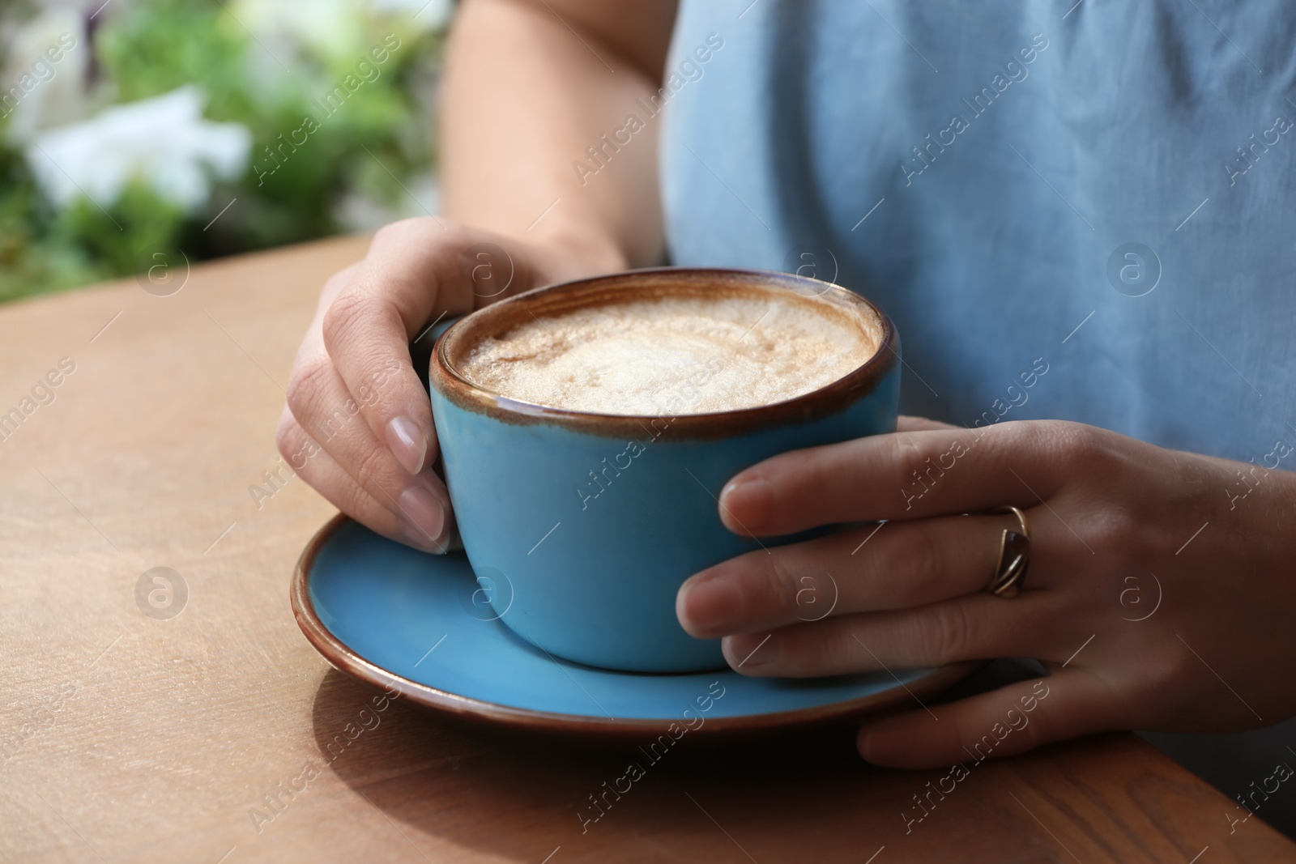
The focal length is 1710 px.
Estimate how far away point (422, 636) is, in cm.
40.5
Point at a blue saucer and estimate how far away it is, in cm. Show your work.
Pixel: (525, 682)
Edges: (292, 598), (961, 676)
Apparent span = √((961 − 292)² + (676 − 598)²) = 674 px
Physical span ≈ 15.3 cm
Depth = focal length × physical span ÷ apparent span = 1710 × 15.3 ÷ 674 = 38.8 cm
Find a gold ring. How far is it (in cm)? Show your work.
Pixel: (1011, 557)
Edges: (1004, 596), (1019, 511)
Apparent span = √((1019 − 1004)² + (596 − 511)²) = 86 px
Physical span ≈ 1.9 cm
Depth = focal length × physical span ÷ apparent span = 1710 × 1.9 ÷ 86 = 37.8 cm
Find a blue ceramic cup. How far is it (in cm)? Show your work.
Pixel: (624, 478)
Edges: (476, 568), (884, 315)
Apparent span = √((884 − 476)² + (568 − 315)²) = 480 px
Physical span ≈ 10.5 cm
Depth = focal length × physical span ÷ apparent span = 1710 × 10.5 ÷ 480 = 37.4 cm
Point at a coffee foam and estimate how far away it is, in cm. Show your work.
Pixel: (675, 354)
Edges: (458, 365), (878, 342)
Apparent span = √((878 − 458)² + (365 − 342)²) = 421 px
Physical span ≈ 10.3 cm
Depth = focal length × physical span ÷ apparent span = 1710 × 10.3 ÷ 421 = 41.8 cm
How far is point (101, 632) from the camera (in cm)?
44.3
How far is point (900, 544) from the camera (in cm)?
36.9
